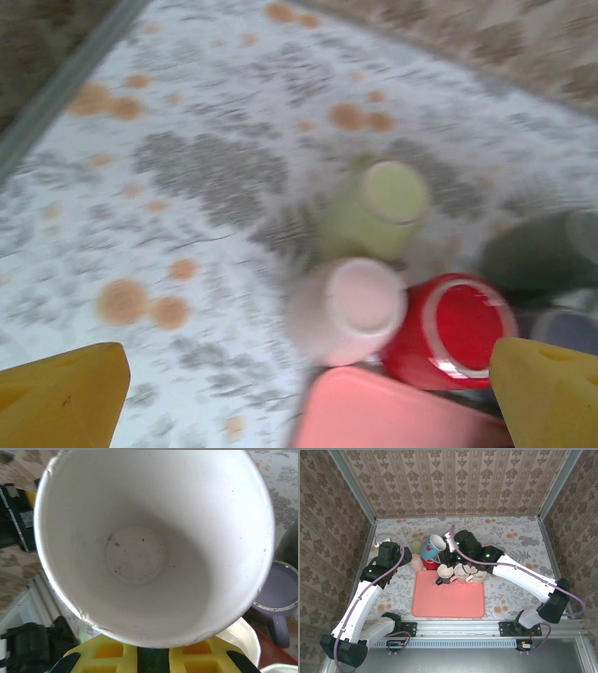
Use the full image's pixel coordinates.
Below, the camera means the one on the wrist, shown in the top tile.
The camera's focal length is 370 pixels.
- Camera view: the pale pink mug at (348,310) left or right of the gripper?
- Right, I think.
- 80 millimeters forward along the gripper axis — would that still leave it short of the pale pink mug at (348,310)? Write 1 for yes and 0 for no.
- 1
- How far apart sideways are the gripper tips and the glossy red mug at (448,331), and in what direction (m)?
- Approximately 0.102 meters to the right.
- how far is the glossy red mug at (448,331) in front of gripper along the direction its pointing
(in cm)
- It's 12.9 centimeters.
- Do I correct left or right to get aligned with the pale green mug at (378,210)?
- The answer is right.
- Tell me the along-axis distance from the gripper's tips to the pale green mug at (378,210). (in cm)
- Around 17.3 centimeters to go.
